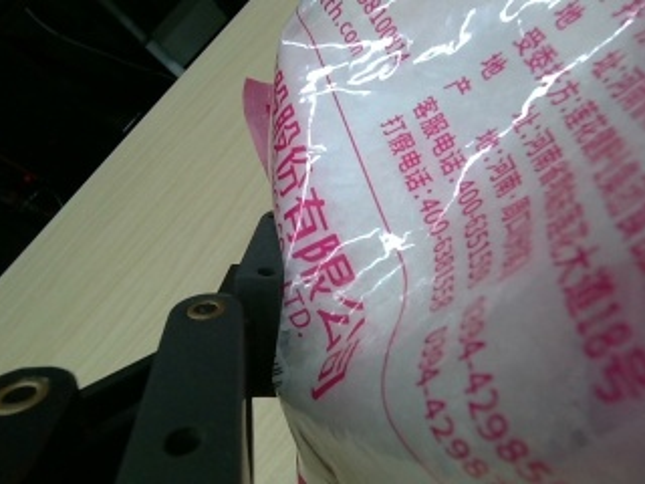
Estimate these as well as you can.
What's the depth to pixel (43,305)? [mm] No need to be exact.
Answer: 386 millimeters
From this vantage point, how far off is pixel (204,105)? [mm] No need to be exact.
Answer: 399 millimeters
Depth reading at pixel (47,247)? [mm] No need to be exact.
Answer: 444 millimeters
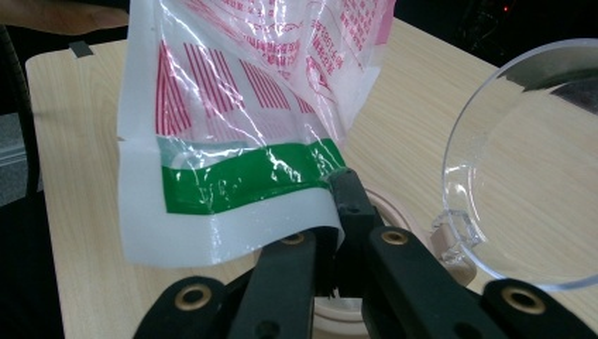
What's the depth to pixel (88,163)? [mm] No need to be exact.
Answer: 284 millimeters
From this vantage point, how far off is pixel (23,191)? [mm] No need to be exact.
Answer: 1042 millimeters
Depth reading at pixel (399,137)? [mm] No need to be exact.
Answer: 340 millimeters
